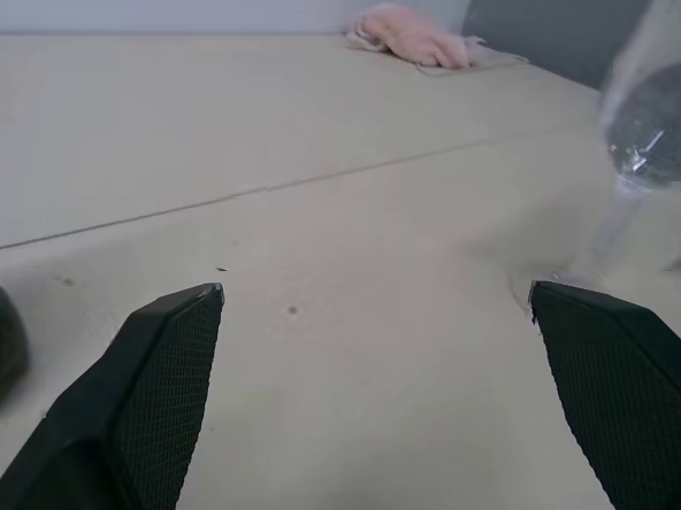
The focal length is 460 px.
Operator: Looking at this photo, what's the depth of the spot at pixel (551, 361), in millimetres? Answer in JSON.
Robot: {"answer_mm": 95}
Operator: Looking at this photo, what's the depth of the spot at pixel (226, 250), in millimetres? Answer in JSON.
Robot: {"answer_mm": 263}
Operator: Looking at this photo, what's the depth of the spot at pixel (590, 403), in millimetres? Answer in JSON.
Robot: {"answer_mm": 79}
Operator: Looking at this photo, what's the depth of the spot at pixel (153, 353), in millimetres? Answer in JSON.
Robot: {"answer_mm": 68}
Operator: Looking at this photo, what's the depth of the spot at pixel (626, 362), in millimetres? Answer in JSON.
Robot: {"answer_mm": 71}
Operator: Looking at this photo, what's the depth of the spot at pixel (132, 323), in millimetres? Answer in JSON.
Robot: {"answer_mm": 75}
